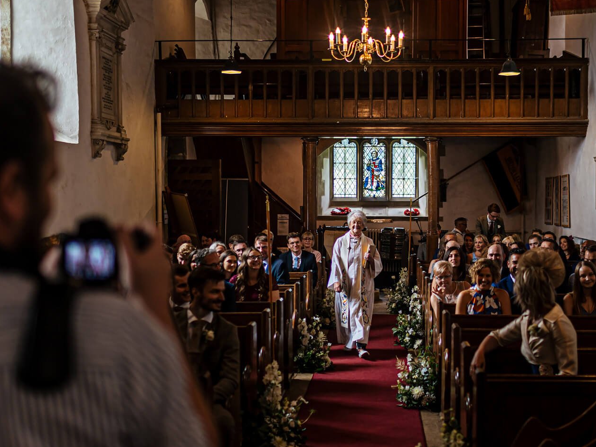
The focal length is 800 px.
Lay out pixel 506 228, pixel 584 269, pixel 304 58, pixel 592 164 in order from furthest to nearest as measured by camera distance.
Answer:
pixel 506 228
pixel 304 58
pixel 592 164
pixel 584 269

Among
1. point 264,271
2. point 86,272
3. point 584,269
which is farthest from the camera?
point 264,271

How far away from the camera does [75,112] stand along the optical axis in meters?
9.91

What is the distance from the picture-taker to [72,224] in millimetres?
9460

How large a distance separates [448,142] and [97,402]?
1805 cm

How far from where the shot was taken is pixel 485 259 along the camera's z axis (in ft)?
21.8

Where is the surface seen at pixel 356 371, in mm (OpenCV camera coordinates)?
(640, 1624, 8652)

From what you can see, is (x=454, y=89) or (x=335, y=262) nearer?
(x=335, y=262)

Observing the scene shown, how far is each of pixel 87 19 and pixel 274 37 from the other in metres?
9.28

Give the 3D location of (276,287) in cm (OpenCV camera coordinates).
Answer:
(-23, 68, 853)

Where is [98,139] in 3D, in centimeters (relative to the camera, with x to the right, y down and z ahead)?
(-251, -105, 1032)

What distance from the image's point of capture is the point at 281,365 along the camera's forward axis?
7610 millimetres

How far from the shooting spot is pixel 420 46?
1598cm

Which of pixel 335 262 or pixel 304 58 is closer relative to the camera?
pixel 335 262

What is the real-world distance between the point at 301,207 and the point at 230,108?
6.01 m

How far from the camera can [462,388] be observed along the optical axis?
191 inches

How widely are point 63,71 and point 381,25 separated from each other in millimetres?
8063

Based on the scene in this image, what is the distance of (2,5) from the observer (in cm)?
963

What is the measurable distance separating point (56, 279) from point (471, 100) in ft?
40.2

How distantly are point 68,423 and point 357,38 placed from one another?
1564 cm

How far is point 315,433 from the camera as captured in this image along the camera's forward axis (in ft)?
20.6

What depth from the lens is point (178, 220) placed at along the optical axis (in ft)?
43.8
